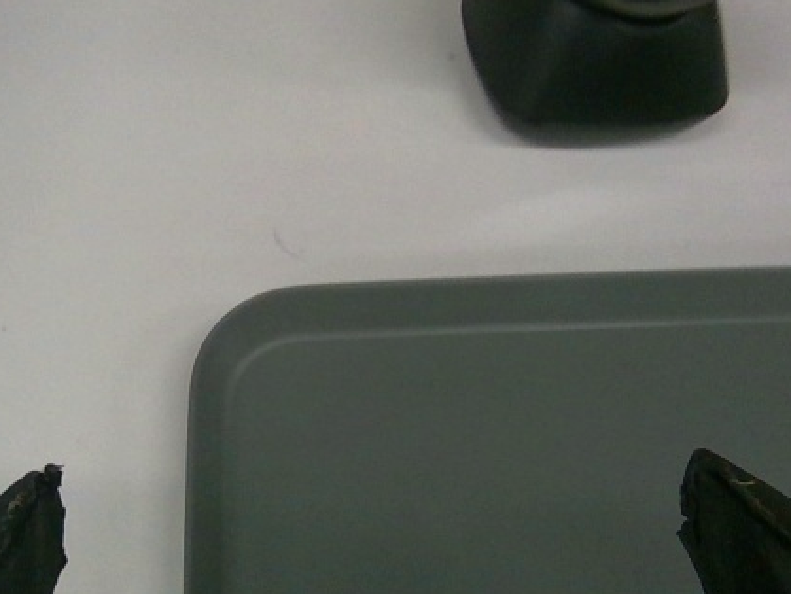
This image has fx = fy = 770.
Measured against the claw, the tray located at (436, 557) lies right.
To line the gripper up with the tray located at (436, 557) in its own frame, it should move 2.9 centimeters to the right and 9.1 centimeters down.
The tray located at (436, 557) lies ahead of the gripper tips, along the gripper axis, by 6.8 centimeters.
